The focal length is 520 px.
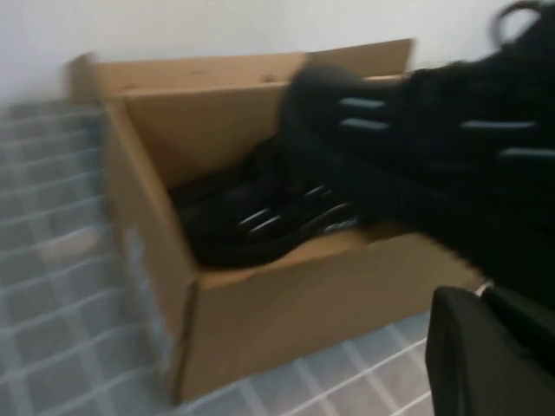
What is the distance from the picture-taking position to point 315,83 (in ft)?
0.905

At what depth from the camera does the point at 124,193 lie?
0.429 meters

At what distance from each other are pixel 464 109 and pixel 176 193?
1.062 feet

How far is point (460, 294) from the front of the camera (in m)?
0.100

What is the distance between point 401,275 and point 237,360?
0.142 m

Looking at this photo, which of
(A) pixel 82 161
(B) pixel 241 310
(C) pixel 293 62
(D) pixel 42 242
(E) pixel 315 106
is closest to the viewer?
(E) pixel 315 106

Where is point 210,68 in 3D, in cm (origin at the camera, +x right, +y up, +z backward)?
(-7.7, 18.3, -63.8)

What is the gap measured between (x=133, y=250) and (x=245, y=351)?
0.434ft

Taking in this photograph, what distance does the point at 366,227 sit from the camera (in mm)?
534

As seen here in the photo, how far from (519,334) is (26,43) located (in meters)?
0.613

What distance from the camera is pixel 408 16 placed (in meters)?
0.858

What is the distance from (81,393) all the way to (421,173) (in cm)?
28.9

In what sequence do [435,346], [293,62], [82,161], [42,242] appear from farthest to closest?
[293,62], [82,161], [42,242], [435,346]

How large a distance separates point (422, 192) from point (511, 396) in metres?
0.148

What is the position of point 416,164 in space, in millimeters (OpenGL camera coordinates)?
(58, 23, -215)

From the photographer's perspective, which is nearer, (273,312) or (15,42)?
(273,312)

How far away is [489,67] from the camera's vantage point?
194 millimetres

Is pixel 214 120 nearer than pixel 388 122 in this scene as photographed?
No

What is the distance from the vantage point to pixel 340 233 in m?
0.521

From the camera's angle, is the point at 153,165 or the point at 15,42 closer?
the point at 153,165

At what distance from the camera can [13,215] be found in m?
0.489

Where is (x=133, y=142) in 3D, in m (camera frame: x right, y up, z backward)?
(-0.107, 0.059, -0.404)

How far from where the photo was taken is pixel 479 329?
0.089 m
